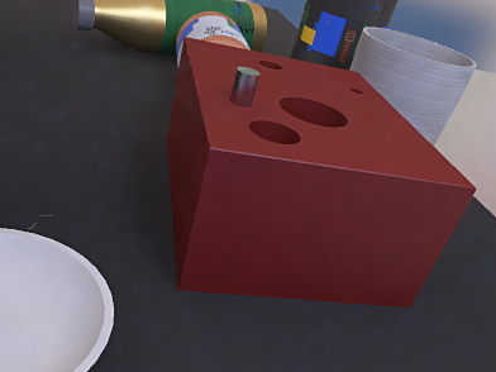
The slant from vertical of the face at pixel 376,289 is 0°.
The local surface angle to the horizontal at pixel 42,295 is 37°.
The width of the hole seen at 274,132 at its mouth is 0.9 inches.
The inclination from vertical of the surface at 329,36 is 0°.
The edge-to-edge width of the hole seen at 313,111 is 1.3 inches.
